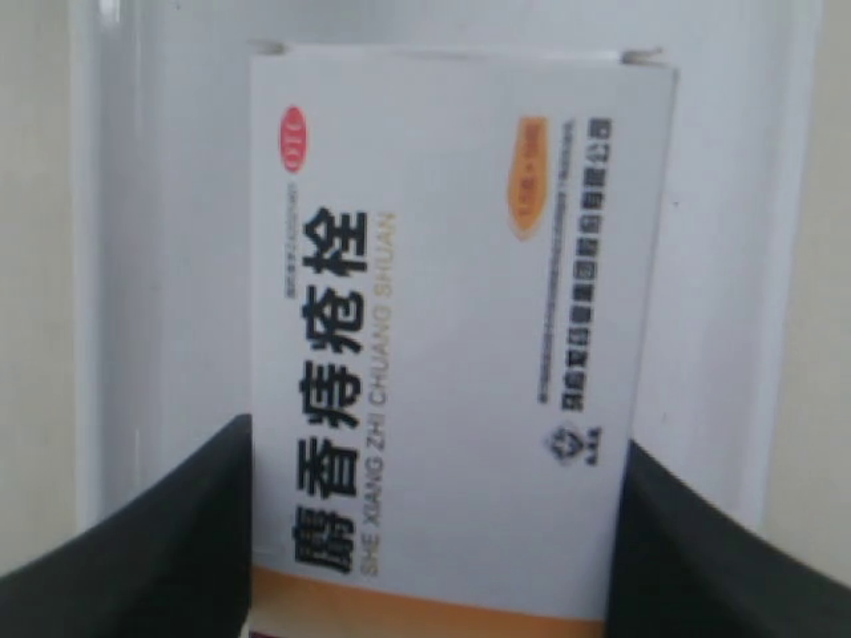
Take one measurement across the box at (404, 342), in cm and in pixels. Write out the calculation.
True size ≈ 5.7 cm
Edges: (253, 342), (641, 342)
Size in the image = 641 - 253 = 388 px
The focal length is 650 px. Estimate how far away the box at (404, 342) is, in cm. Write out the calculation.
Depth = focal length × true size / size in the image = 650 × 5.7 / 388 = 9.5 cm
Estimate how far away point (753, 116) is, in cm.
18.8
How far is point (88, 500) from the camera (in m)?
0.187
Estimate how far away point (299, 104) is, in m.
0.092
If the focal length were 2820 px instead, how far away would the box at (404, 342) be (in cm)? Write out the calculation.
Depth = focal length × true size / size in the image = 2820 × 5.7 / 388 = 41.4 cm
